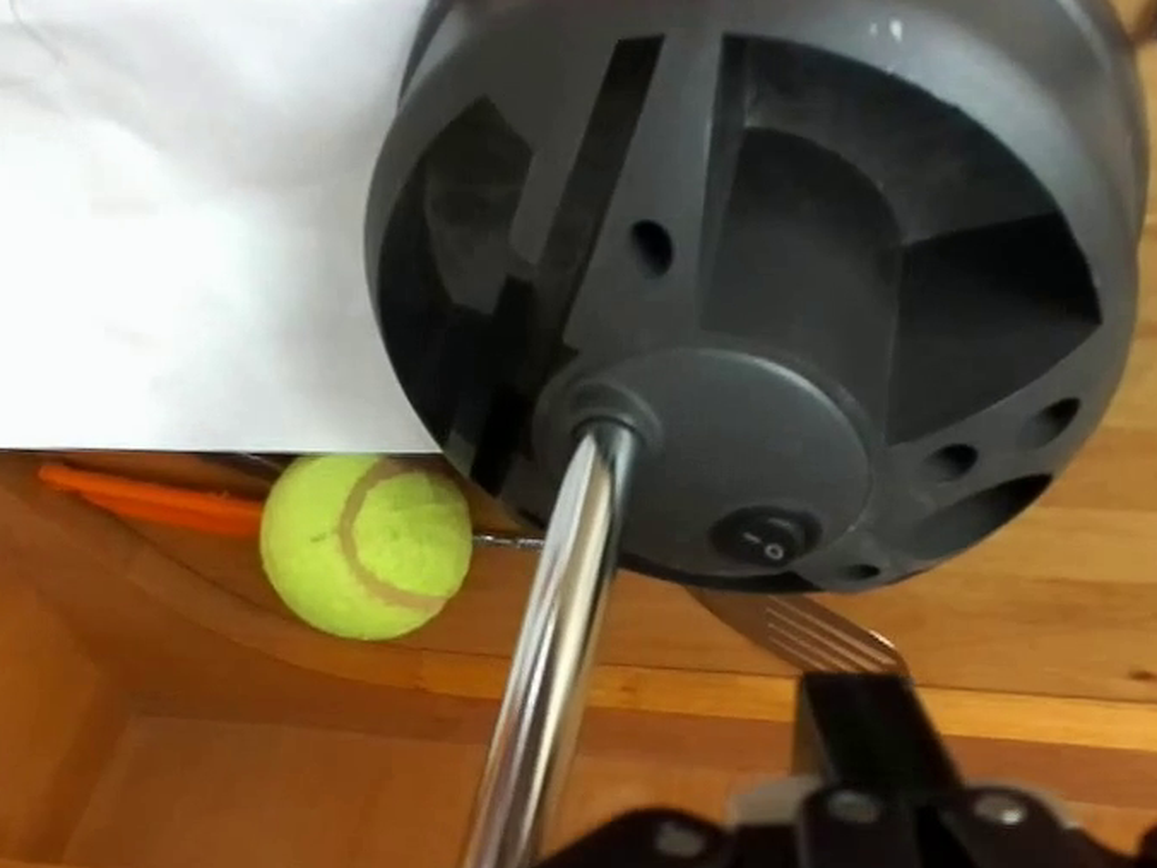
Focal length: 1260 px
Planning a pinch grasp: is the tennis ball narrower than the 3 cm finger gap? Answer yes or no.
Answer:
no
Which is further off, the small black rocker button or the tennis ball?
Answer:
tennis ball
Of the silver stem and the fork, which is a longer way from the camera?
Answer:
fork
